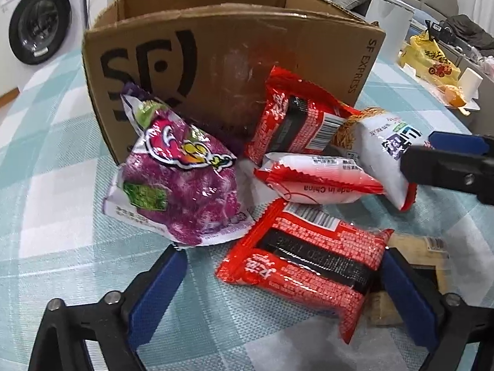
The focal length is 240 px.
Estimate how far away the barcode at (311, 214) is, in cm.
14.0
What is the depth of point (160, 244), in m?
0.134
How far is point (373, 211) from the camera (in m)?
0.174
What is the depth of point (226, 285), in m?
0.127
